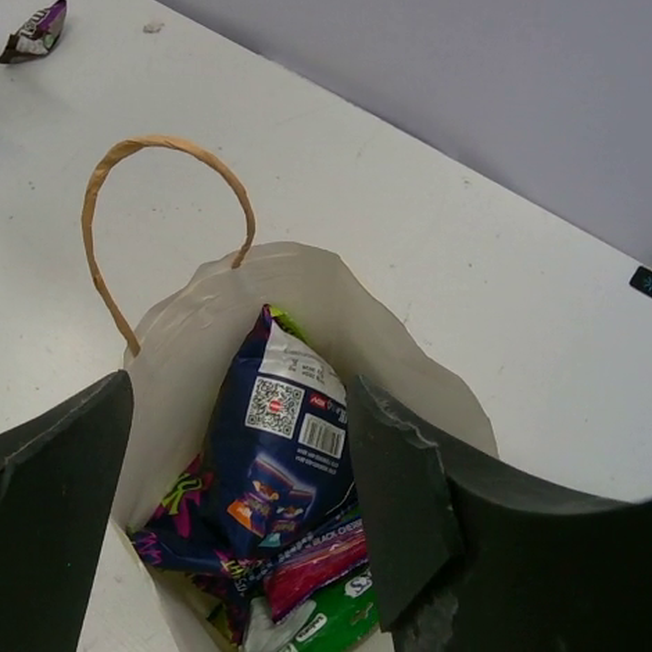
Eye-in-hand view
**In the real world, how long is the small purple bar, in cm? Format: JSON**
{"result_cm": 12}

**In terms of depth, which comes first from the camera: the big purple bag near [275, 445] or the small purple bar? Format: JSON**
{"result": "big purple bag"}

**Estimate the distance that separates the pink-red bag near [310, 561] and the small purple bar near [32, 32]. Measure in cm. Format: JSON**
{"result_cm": 78}

